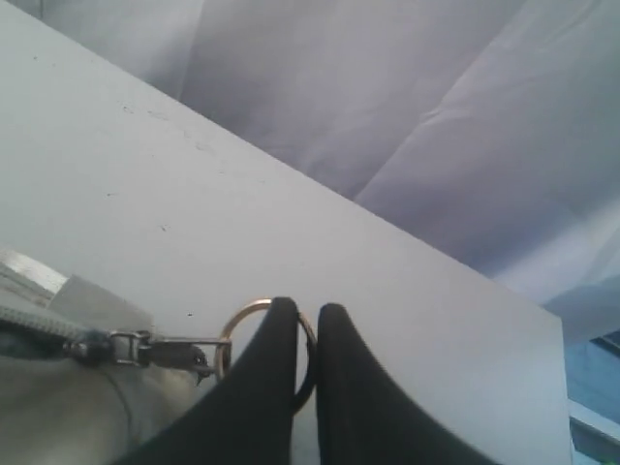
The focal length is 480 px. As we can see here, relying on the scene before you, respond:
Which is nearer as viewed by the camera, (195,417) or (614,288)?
(195,417)

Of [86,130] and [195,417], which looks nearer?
[195,417]

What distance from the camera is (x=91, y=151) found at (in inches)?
15.83

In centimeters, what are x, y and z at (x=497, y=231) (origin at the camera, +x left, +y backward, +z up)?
(-21.0, -53.5, -2.3)

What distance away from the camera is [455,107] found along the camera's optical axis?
0.43 metres

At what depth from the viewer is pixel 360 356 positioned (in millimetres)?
91

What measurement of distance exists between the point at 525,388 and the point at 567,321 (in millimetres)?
180

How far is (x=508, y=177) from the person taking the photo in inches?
18.88

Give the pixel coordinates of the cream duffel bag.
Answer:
[58,412]

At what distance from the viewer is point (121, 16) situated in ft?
1.50

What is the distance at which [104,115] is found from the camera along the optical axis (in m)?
0.43

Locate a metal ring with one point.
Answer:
(234,323)

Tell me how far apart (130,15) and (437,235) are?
400 millimetres

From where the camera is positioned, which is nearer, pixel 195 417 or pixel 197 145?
pixel 195 417

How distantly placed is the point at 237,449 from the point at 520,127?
43.7cm

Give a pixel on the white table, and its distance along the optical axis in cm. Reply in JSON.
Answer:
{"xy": [195, 214], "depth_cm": 41.3}

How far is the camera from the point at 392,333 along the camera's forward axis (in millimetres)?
438

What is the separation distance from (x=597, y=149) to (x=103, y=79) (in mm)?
455

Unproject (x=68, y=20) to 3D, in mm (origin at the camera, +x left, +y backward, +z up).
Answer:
(240, -480, 189)

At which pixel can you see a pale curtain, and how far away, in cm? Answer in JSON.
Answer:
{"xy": [387, 116], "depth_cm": 46.1}

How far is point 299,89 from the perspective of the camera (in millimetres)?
463
